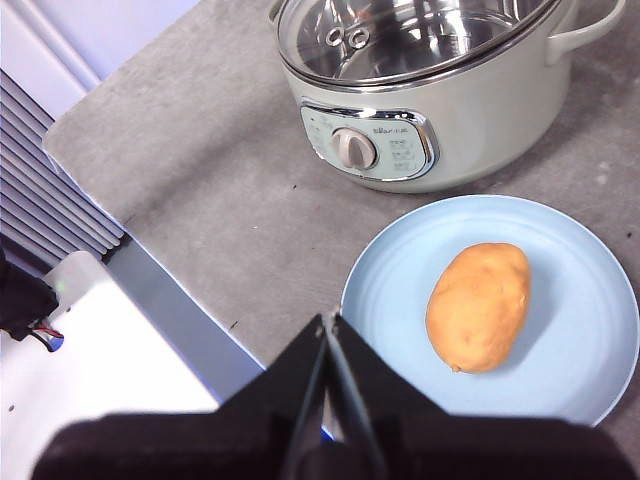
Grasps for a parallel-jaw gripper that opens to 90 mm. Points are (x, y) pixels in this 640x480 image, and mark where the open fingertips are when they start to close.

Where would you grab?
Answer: [[425, 287], [539, 335]]

